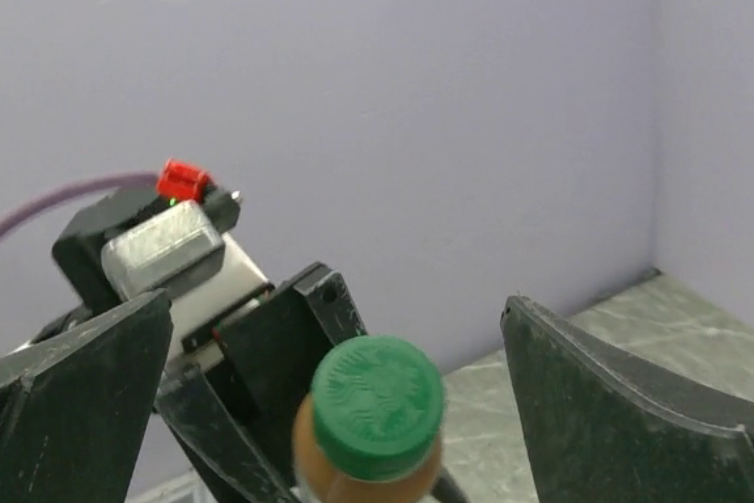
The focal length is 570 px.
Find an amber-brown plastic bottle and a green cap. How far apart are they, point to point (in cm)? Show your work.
Amber-brown plastic bottle: pixel (367, 434), depth ≈ 16.0 cm
Green cap: pixel (378, 394), depth ≈ 16.6 cm
Offset across the image ≈ 1.0 cm
Depth offset = 16.6 − 16.0 = 0.6 cm
Distance = √(offset across the image² + depth offset²) = √(1.0² + 0.6²) = 1.2 cm
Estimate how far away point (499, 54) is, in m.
0.710
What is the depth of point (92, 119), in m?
0.603
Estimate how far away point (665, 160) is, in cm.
83.6
